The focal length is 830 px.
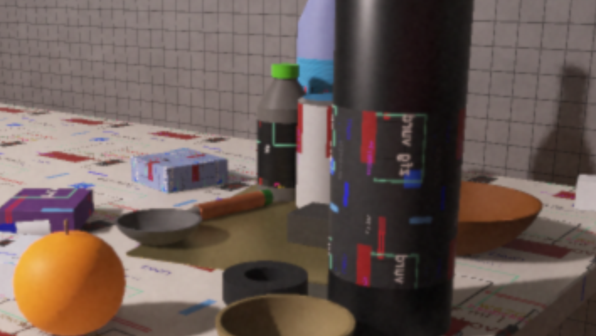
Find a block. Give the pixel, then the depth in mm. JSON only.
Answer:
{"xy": [595, 194], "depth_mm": 887}

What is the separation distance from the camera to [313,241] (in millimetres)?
754

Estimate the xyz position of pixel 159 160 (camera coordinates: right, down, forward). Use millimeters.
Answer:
(-164, -9, 979)

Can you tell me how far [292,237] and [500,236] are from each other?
0.186 m

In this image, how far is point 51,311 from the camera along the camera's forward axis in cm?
52.1

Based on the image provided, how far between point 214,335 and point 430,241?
0.521ft

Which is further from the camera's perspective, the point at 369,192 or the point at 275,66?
the point at 275,66

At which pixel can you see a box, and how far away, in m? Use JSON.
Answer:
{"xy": [179, 170], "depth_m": 0.949}

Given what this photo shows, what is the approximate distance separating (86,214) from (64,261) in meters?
0.311

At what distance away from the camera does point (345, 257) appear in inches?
21.73

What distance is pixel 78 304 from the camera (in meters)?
0.523

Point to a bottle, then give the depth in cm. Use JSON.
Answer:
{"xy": [278, 133], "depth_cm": 90.0}

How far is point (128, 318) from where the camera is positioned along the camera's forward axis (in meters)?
0.585

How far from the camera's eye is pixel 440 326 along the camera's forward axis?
0.560 meters

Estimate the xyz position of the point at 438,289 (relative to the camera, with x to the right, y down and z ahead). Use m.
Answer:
(0.094, 0.081, 0.551)

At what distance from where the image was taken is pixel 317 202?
2.725 feet

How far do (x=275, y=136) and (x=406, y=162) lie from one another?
392 millimetres

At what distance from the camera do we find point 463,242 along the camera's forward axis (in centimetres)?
70.8
